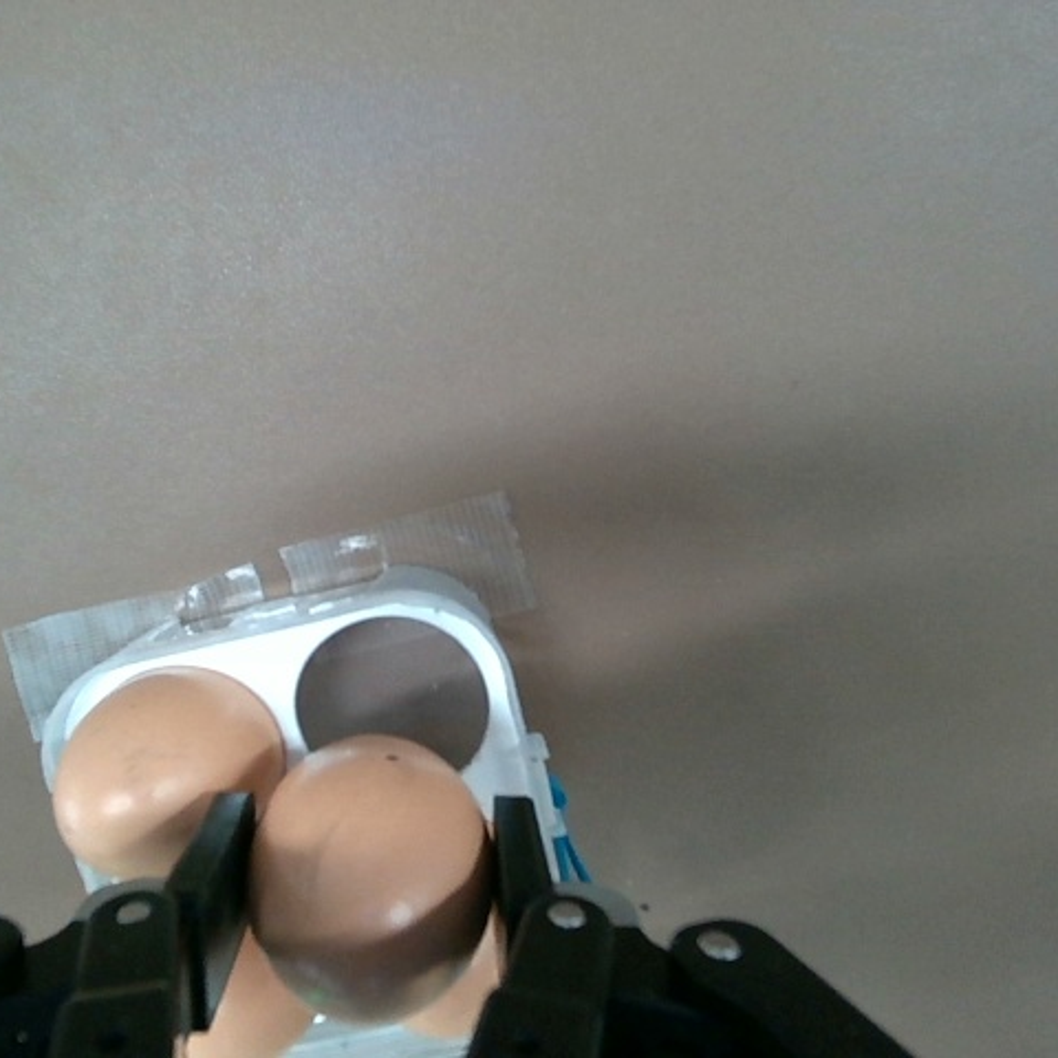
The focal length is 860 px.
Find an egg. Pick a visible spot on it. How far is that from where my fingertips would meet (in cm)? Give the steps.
Where the fingertips would meet: pixel (376, 843), depth ≈ 16.4 cm
Egg: pixel (179, 737), depth ≈ 16.4 cm
Forward = object depth − fingertip depth = 16.4 − 16.4 = 0.0 cm
Right of the fingertips ≈ -3.8 cm
Down from the fingertips ≈ -2.0 cm
Total distance = √(forward² + right² + down²) = √(0.0² + (-3.8)² + (-2.0)²) = 4.3 cm
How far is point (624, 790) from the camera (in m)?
0.22
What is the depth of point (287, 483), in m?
0.21
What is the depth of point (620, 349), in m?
0.20
